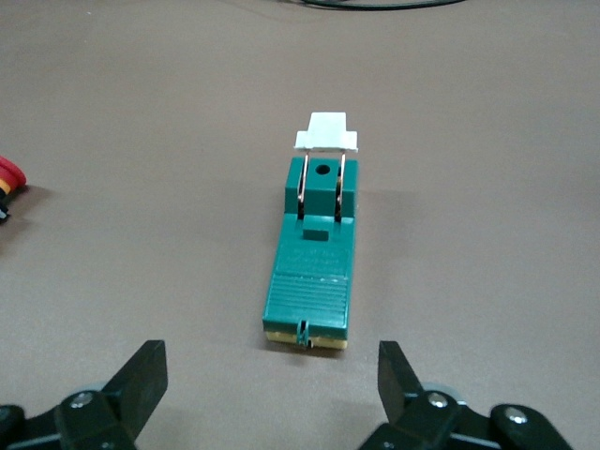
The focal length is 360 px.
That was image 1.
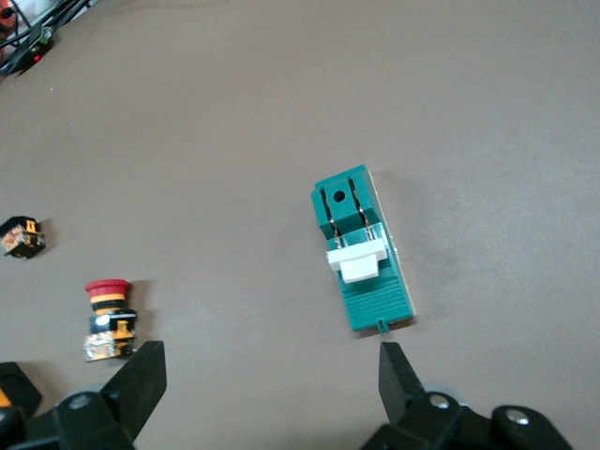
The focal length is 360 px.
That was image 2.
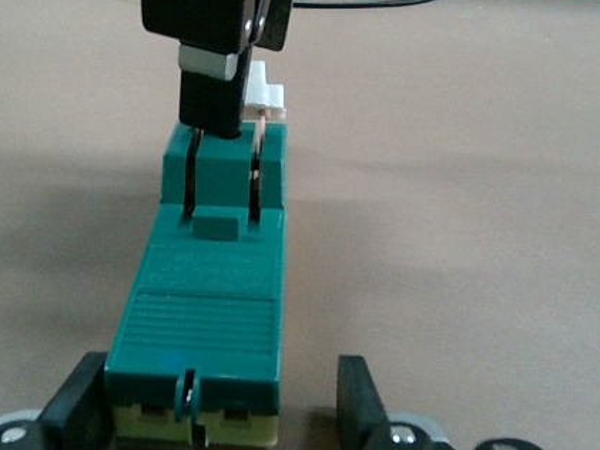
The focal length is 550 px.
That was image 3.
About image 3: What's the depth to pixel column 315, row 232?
228 millimeters.

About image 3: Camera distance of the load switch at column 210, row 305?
150 millimeters.

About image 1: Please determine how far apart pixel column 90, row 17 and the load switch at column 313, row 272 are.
526 millimeters.

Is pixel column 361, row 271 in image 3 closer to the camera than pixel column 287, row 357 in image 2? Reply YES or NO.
YES.

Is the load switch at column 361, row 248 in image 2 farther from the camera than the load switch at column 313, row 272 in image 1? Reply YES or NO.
YES.

